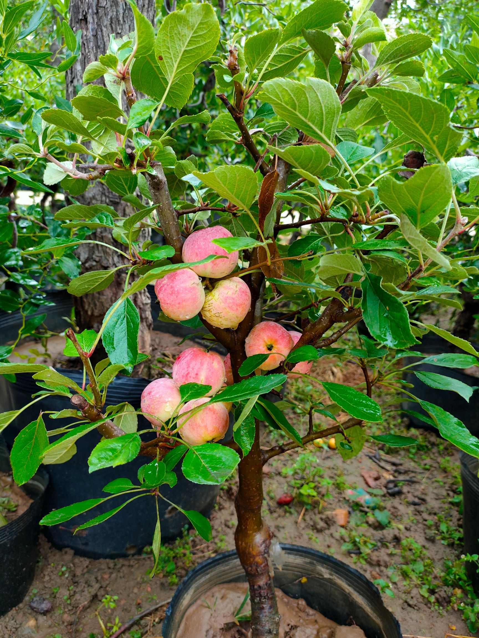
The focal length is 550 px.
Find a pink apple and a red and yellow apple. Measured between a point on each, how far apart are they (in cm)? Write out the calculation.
Pink apple: pixel (207, 248), depth ≈ 56.6 cm
Red and yellow apple: pixel (269, 343), depth ≈ 65.3 cm
Difference across the image ≈ 12.2 cm
Depth difference = 65.3 − 56.6 = 8.7 cm
Total distance = √(difference across the image² + depth difference²) = √(12.2² + 8.7²) = 15.0 cm
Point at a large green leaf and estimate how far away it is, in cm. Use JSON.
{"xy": [419, 119], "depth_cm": 45.0}
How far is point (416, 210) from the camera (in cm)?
47.5
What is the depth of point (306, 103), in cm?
46.9
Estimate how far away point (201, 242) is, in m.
0.572
